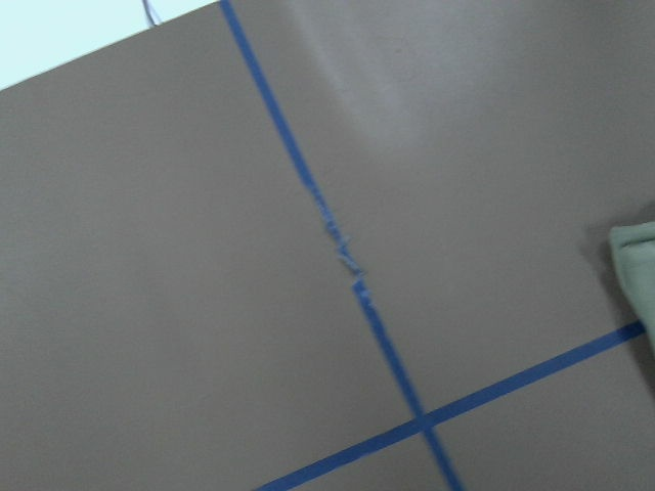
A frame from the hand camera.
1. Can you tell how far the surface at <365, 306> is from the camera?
14.4 in.
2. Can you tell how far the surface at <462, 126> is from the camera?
15.5 in.
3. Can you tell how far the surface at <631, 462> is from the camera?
13.0 in.
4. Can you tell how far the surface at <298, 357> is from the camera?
14.2 in.
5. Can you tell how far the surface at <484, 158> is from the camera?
15.2 in.
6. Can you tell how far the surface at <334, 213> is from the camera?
15.2 in.
